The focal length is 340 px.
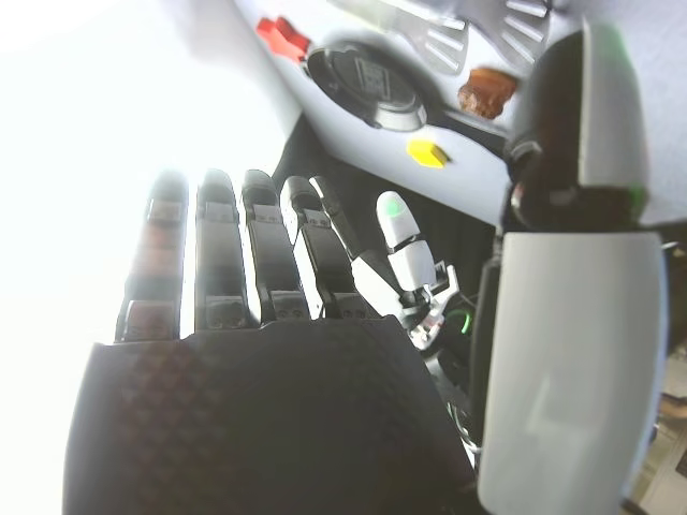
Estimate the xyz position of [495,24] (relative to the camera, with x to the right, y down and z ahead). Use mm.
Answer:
(113, -191, 248)

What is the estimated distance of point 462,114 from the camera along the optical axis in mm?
376

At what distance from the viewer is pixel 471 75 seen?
309 mm

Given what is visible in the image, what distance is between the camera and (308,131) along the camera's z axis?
2.249 ft

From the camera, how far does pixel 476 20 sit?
0.253m

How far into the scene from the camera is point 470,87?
1.013 ft

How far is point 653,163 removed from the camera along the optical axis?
0.300 metres

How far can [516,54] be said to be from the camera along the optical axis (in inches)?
10.39

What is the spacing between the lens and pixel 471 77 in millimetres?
309

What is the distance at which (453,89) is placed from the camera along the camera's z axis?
345mm
